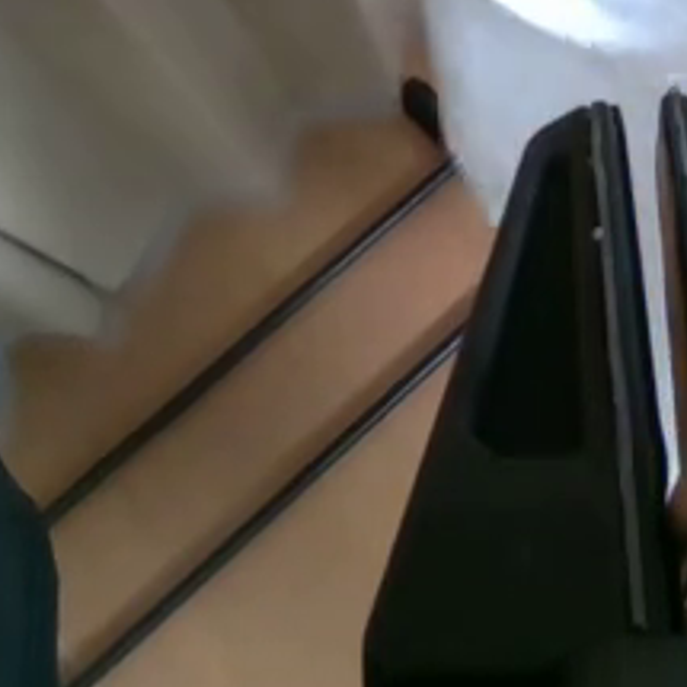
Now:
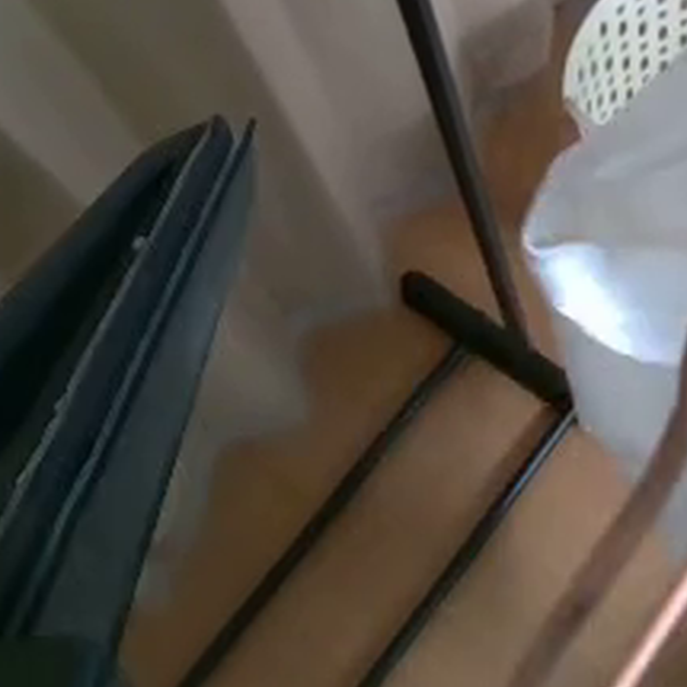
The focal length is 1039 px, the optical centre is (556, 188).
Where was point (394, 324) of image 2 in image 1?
[391, 132]
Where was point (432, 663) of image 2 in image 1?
[376, 466]
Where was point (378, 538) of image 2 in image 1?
[342, 339]
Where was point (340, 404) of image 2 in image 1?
[324, 200]
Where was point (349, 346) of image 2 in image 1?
[343, 144]
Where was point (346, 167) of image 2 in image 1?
out of view
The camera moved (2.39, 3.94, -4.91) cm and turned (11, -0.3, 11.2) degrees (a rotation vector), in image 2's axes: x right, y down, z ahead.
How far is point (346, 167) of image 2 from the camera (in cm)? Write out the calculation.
In image 1: out of view, so can't triangulate
Depth by eye ≈ 116.3 cm
